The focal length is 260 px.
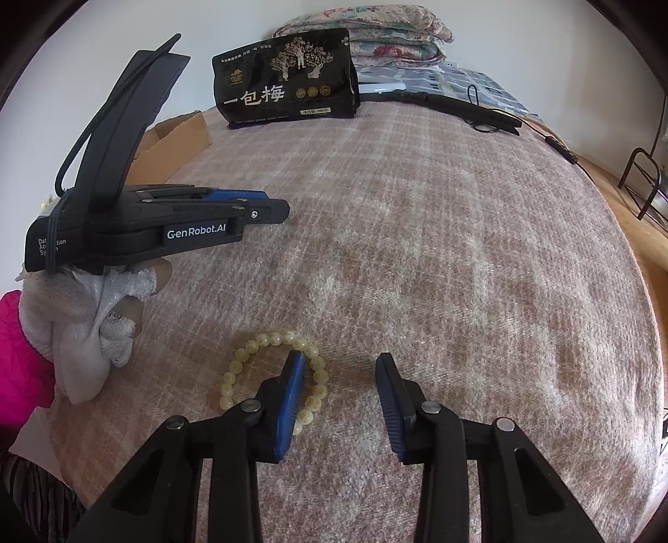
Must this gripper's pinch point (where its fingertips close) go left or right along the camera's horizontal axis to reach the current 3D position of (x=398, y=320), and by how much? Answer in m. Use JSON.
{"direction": "right", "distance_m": 0.034}

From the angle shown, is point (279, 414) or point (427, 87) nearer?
point (279, 414)

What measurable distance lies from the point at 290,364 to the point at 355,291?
6.5 cm

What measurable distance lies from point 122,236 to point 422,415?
129 mm

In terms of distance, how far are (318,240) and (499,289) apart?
128 mm

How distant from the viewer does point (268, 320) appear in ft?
0.487

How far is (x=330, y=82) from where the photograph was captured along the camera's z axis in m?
0.280

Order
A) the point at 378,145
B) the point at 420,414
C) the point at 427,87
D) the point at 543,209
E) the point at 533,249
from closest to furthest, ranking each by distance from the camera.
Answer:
the point at 420,414
the point at 533,249
the point at 543,209
the point at 378,145
the point at 427,87

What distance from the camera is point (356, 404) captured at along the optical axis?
117 mm

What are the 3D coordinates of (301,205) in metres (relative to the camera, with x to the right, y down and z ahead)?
(-0.029, -0.070, 0.203)

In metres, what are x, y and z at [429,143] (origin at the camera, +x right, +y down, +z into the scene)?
(0.110, -0.175, 0.255)

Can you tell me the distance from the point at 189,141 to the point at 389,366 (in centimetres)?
40.6

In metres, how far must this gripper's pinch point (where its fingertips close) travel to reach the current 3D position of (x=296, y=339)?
0.026

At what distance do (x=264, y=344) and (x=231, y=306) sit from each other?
39 mm

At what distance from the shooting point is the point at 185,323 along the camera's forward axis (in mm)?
153

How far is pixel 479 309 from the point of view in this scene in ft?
0.446

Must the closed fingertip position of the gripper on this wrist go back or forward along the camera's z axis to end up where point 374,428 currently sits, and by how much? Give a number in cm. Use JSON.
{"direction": "back", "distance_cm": 2.0}

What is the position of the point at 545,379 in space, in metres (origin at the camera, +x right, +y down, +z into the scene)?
(0.121, 0.051, 0.105)

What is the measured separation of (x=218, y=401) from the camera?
123 mm

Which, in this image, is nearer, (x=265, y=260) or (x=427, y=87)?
(x=265, y=260)

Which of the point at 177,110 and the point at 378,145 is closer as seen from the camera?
the point at 378,145

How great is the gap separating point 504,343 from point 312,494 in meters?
0.130

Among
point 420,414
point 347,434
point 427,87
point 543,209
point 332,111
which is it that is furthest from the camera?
point 427,87

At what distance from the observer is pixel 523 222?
0.555ft

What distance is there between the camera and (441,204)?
187mm

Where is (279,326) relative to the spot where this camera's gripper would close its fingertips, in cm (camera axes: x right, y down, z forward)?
(-3.4, -1.6, 1.6)

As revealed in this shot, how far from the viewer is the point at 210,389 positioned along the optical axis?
127 millimetres
